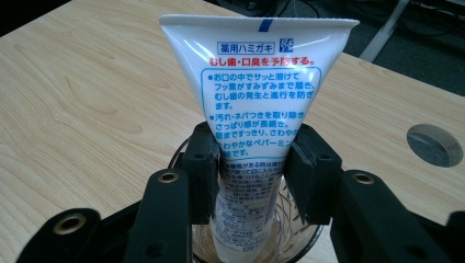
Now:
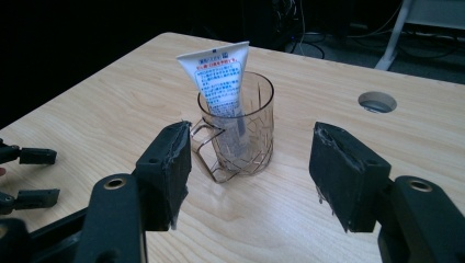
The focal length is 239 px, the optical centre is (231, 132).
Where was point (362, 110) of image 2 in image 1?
[414, 156]
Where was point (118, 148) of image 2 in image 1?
[34, 189]
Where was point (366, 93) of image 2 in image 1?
[417, 125]
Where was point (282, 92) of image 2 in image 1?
hidden
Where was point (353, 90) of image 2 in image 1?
[398, 118]
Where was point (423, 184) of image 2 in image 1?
on the gripper
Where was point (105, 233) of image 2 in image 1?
on the gripper
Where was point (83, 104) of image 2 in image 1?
out of view
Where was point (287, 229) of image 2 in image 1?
out of view
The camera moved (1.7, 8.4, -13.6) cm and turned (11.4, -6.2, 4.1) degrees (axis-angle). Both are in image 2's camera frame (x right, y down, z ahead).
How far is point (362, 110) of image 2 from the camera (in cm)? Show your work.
Same point in image 1: (414, 156)
Lens distortion: small
Without the rotation = (414, 156) rotated by (-11.4, 6.2, -4.1) degrees = (471, 194)
Parallax in x = 471 − 362 = 109 px
Pixels from centre = 471 − 231 = 240 px
Depth = (focal length × move right − pixels from centre × move ahead) ÷ parallax = (239 × 1.7 − 240 × (-13.6)) ÷ 109 = (406.3 − (-3264)) ÷ 109 = 3670.3 ÷ 109 = 33.7 cm
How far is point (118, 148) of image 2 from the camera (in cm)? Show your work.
Same point in image 1: (34, 189)
Lens distortion: small
Without the rotation = (34, 189) rotated by (-11.4, 6.2, -4.1) degrees = (68, 249)
Parallax in y = 249 − 148 = 101 px
Pixels from centre = 249 − 132 = 117 px
Depth = (focal length × move down − pixels from centre × move ahead) ÷ parallax = (239 × 8.4 − 117 × (-13.6)) ÷ 101 = (2007.6 − (-1591.2)) ÷ 101 = 3598.8 ÷ 101 = 35.6 cm
